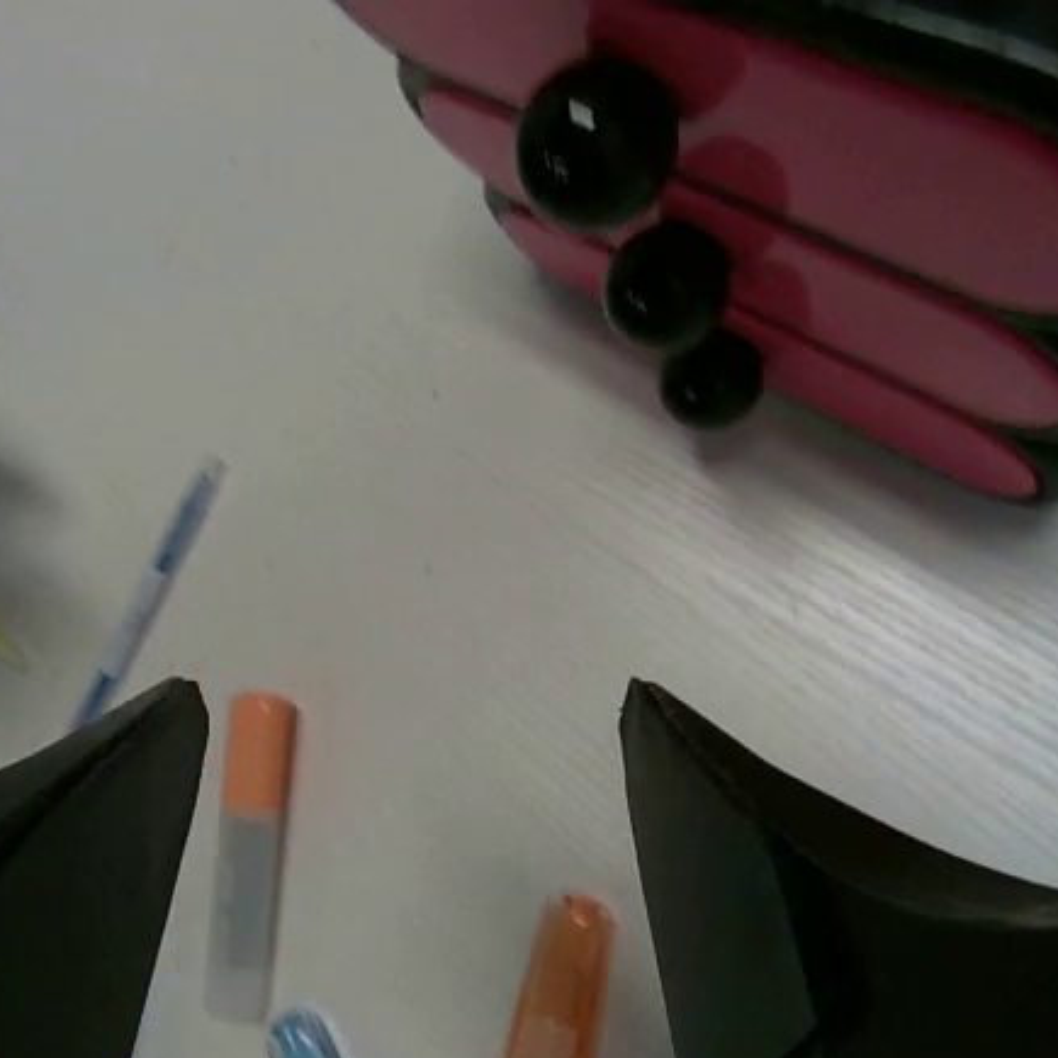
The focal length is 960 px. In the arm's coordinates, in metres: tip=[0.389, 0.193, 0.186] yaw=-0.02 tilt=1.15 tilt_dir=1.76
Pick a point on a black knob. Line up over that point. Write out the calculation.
Black knob: pixel (601, 122)
Spot straight below the gripper: (659, 759)
Error right in the image ≈ 0.031 m (measured in the arm's xy plane; from this camera angle, the point appears left of the landing spot)
Error up in the image ≈ 0.102 m
Image right, in the arm's axes = (cos(yaw), sin(yaw)) = (cos(-0.02), sin(-0.02)) = (1.000, -0.020)
Image up, in the arm's axes = (-sin(yaw), cos(yaw)) = (0.020, 1.000)
Move = error right · image right + error up · image up = 0.031 · (1.000, -0.020) + 0.102 · (0.020, 1.000) = (0.033, 0.101) m
New position = tip + move = (0.389, 0.193) + (0.033, 0.101) = (0.422, 0.294) m
Length of the move = √(0.033² + 0.101²) = 0.106 m
Lined up before moving (within 0.02 m)? 0.106 ≥ 0.02, so no
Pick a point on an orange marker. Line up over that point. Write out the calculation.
Orange marker: pixel (553, 1044)
Spot straight below the gripper: (659, 759)
Error right in the image ≈ -0.033 m
Error up in the image ≈ -0.087 m
Image right, in the arm's axes = (cos(yaw), sin(yaw)) = (cos(-0.02), sin(-0.02)) = (1.000, -0.020)
Image up, in the arm's axes = (-sin(yaw), cos(yaw)) = (0.020, 1.000)
Move = error right · image right + error up · image up = -0.033 · (1.000, -0.020) + (-0.087) · (0.020, 1.000) = (-0.035, -0.086) m
New position = tip + move = (0.389, 0.193) + (-0.035, -0.086) = (0.354, 0.107) m
Length of the move = √((-0.035)² + (-0.086)²) = 0.093 m
Lined up before moving (within 0.02 m)? 0.093 ≥ 0.02, so no
